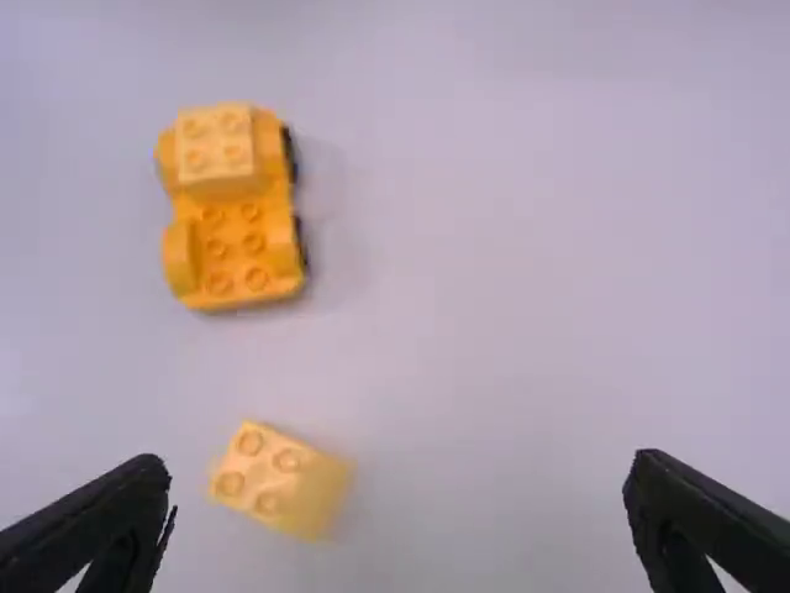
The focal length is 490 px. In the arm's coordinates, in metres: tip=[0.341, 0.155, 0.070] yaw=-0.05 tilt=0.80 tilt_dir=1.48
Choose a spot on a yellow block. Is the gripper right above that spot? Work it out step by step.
Yellow block: pixel (266, 478)
Going straight down, the gripper lands at: (391, 479)
Gap right in the picture: about -0.045 m
Gap up in the picture: about 0.001 m
Picture right, in the arm's axes = (cos(yaw), sin(yaw)) = (cos(-0.05), sin(-0.05)) = (0.999, -0.050)
Picture up, in the arm's axes = (-sin(yaw), cos(yaw)) = (0.050, 0.999)
Move = gap right * picture right + gap up * picture up = -0.045 * (0.999, -0.050) + 0.001 * (0.050, 0.999) = (-0.045, 0.003) m
Goal = tip + move = (0.341, 0.155) + (-0.045, 0.003) = (0.296, 0.158) m
Distance to move = sqrt((-0.045)^2 + 0.003^2) = 0.045 m
Lined up (within 0.02 m)? 0.045 >= 0.02, so no
